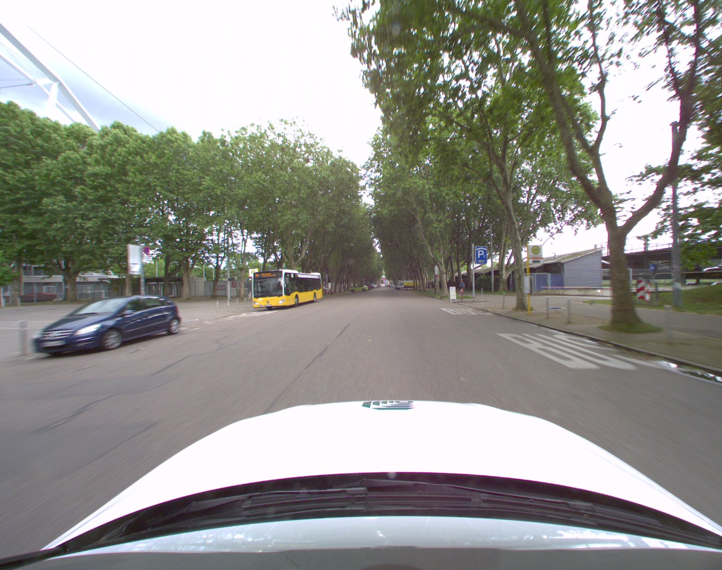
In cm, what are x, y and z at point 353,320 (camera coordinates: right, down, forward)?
(-25, 150, 1357)

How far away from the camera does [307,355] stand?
273 inches

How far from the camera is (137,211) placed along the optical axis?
114ft

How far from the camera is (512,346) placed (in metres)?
7.38

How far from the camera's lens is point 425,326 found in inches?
439

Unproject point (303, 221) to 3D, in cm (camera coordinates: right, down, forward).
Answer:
(-607, -678, 3418)

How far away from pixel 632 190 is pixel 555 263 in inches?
1219

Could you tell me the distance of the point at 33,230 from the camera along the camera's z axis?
35582 millimetres

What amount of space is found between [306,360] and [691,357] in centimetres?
777

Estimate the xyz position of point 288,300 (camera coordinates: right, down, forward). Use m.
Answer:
(-5.30, 1.17, 24.09)

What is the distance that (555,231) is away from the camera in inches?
1586

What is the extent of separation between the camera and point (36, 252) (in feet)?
139

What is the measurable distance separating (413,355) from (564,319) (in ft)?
30.0

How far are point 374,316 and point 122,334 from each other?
9.27 meters

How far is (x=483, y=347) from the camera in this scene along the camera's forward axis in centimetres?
723

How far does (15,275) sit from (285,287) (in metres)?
33.3

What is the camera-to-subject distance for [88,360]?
27.2 ft

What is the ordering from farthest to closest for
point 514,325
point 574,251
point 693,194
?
point 574,251, point 693,194, point 514,325

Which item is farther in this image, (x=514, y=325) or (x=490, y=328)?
(x=514, y=325)

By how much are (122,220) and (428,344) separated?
4222 centimetres

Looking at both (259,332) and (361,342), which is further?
(259,332)

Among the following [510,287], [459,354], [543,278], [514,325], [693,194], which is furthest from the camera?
[510,287]

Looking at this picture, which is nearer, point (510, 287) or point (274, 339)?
point (274, 339)
